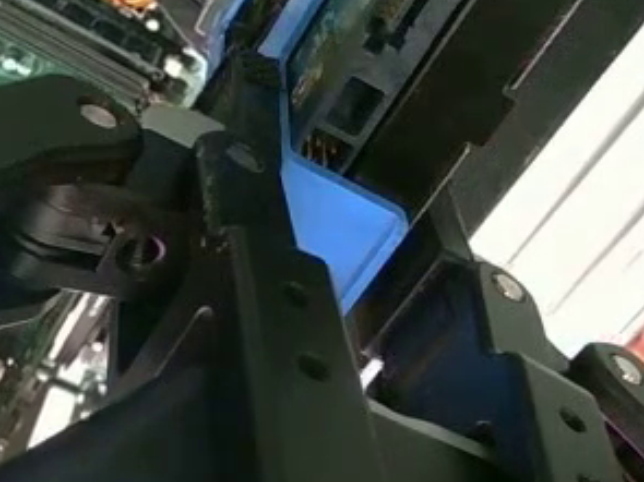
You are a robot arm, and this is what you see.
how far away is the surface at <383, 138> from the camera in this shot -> Its depth is about 0.132 m.
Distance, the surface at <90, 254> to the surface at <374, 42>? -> My estimate is 0.052 m.
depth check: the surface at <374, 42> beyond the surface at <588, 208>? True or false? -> false
